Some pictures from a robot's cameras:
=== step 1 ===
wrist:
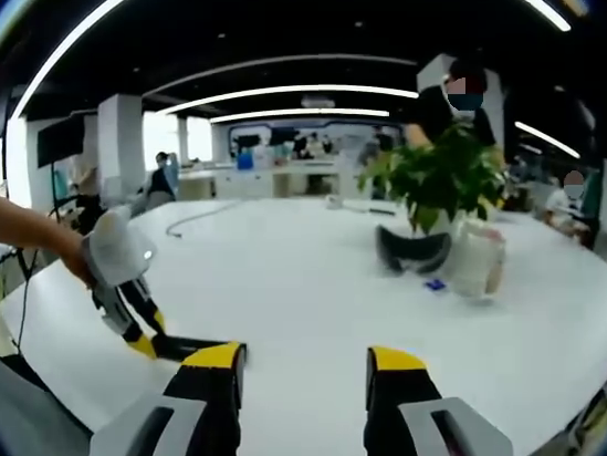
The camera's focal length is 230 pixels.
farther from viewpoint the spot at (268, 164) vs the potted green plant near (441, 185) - the spot at (268, 164)
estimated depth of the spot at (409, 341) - 29 cm
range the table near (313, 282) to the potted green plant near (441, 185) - 34 cm
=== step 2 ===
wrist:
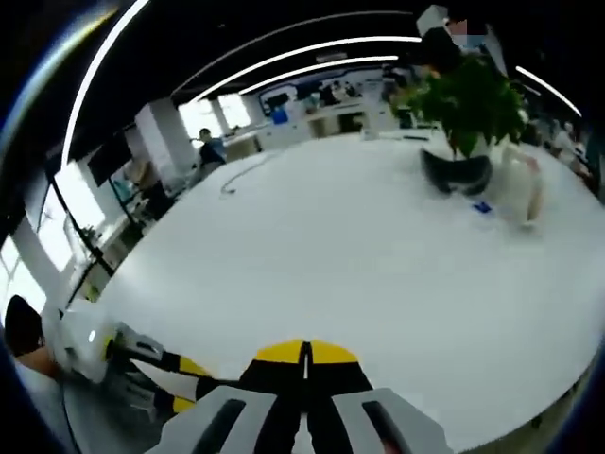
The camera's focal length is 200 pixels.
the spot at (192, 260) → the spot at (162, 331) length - 19 cm
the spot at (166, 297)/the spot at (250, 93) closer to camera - the spot at (166, 297)
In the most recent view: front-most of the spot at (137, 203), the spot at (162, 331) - the spot at (162, 331)
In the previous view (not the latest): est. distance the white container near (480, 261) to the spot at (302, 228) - 54 cm
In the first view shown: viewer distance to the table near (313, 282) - 46 cm
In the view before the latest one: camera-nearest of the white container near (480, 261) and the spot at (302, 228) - the white container near (480, 261)
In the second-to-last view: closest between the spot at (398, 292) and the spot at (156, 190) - the spot at (398, 292)
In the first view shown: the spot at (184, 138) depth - 453 cm
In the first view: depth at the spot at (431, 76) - 225 cm
